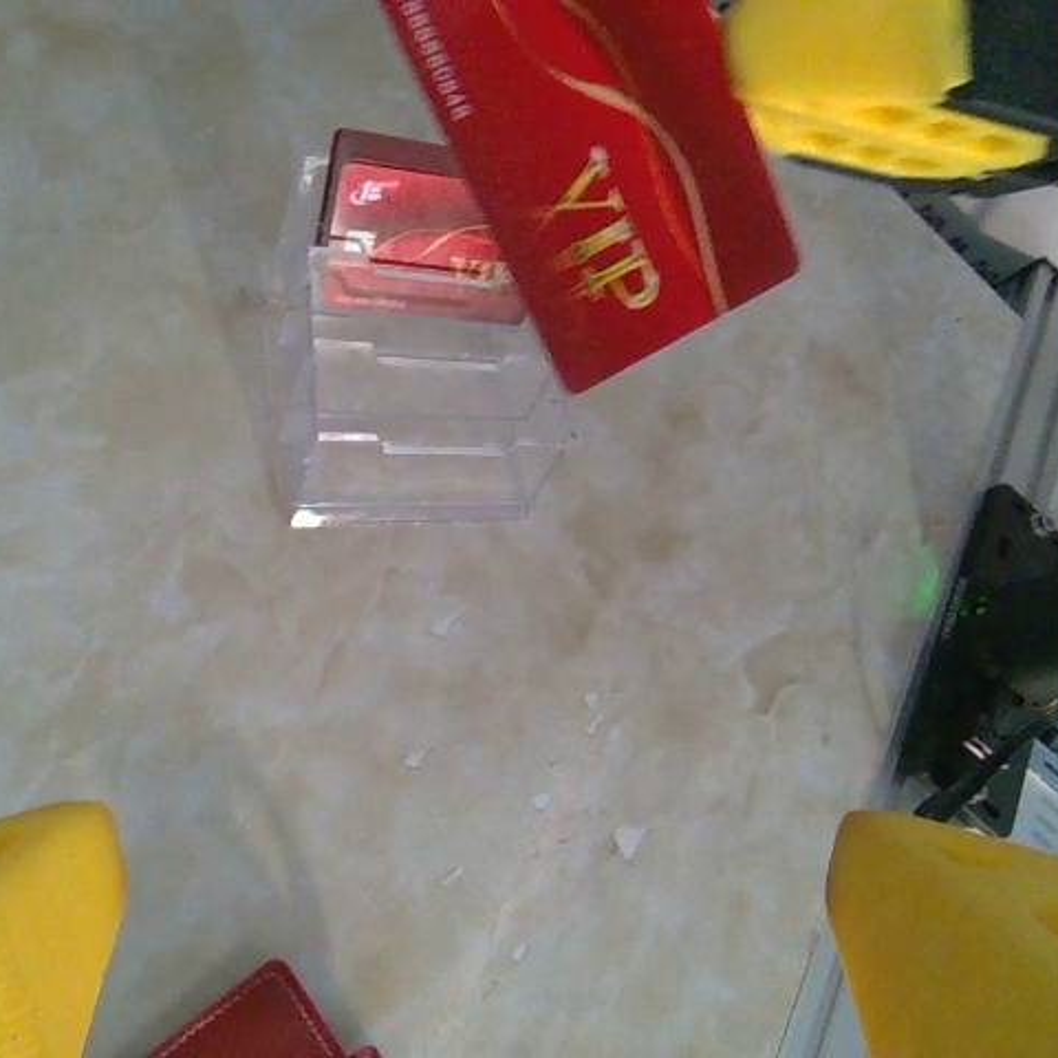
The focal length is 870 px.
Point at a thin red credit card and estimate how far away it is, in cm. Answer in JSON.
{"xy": [594, 120], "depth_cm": 15.3}
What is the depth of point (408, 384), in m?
0.37
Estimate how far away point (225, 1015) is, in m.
0.27
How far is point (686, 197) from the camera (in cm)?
15.9
